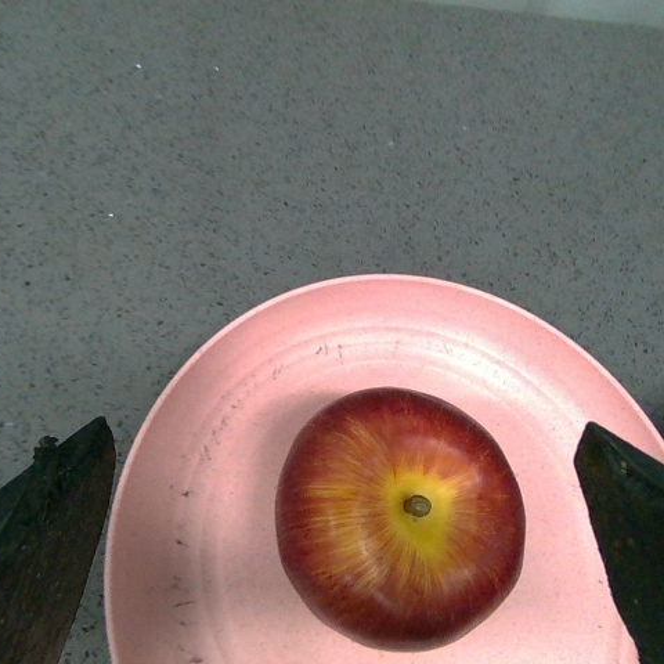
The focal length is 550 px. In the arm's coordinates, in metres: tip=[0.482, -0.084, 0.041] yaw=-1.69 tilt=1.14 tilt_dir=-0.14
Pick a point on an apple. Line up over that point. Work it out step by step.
Apple: at (400, 515)
Spot straight below the gripper: (305, 540)
Error right in the image: about 0.026 m
Error up in the image: about 0.005 m
Image right, in the arm's axes = (cos(yaw), sin(yaw)) = (cos(-1.69), sin(-1.69)) = (-0.119, -0.993)
Image up, in the arm's axes = (-sin(yaw), cos(yaw)) = (0.993, -0.119)
Move = error right * image right + error up * image up = 0.026 * (-0.119, -0.993) + 0.005 * (0.993, -0.119) = (0.002, -0.026) m
Goal = tip + move = (0.482, -0.084) + (0.002, -0.026) = (0.484, -0.110) m
Length of the move = sqrt(0.002^2 + (-0.026)^2) = 0.026 m
Lined up already (within 0.02 m)? 0.026 >= 0.02, so no
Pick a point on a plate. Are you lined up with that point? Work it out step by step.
Plate: at (233, 458)
Spot straight below the gripper: (305, 540)
Error right in the image: about -0.023 m
Error up in the image: about 0.045 m
Image right, in the arm's axes = (cos(yaw), sin(yaw)) = (cos(-1.69), sin(-1.69)) = (-0.119, -0.993)
Image up, in the arm's axes = (-sin(yaw), cos(yaw)) = (0.993, -0.119)
Move = error right * image right + error up * image up = -0.023 * (-0.119, -0.993) + 0.045 * (0.993, -0.119) = (0.047, 0.017) m
Goal = tip + move = (0.482, -0.084) + (0.047, 0.017) = (0.529, -0.067) m
Length of the move = sqrt(0.047^2 + 0.017^2) = 0.050 m
Lined up (within 0.02 m)? 0.050 >= 0.02, so no
